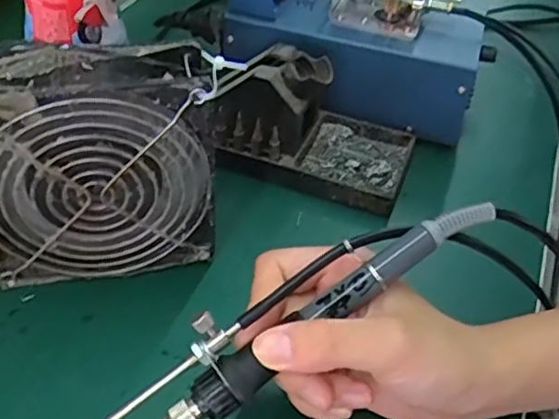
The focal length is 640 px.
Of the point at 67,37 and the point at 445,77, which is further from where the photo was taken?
the point at 445,77

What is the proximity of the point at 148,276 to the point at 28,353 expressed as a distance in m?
0.07

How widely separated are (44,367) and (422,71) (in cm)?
29.4

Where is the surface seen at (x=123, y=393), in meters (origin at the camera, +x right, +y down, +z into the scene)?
(-0.074, 0.088, 0.305)

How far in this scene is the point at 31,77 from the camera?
0.29m

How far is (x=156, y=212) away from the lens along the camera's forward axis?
33.4cm

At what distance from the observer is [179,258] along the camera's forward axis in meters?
0.36

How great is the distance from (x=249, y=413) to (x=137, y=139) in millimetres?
140

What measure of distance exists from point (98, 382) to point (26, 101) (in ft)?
0.45

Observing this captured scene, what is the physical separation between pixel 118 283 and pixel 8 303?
0.06 metres

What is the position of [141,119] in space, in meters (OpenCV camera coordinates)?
(-0.063, -0.041, 0.293)

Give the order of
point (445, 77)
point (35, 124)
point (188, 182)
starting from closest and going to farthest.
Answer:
point (35, 124) → point (188, 182) → point (445, 77)

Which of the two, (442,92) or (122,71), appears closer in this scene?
(122,71)

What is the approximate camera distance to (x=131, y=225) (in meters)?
0.34

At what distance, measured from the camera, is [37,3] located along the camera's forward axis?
37.2 cm

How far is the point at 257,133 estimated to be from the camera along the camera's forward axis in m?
0.41

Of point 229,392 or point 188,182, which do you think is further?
point 188,182

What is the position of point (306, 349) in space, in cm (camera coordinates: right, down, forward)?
(1.0, 5.2, 23.9)

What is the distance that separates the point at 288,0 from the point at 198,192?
0.21 meters

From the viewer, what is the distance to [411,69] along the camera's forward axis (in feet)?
1.41

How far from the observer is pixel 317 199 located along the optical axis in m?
0.41

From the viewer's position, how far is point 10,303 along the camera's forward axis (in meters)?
0.34

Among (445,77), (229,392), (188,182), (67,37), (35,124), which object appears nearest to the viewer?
(229,392)
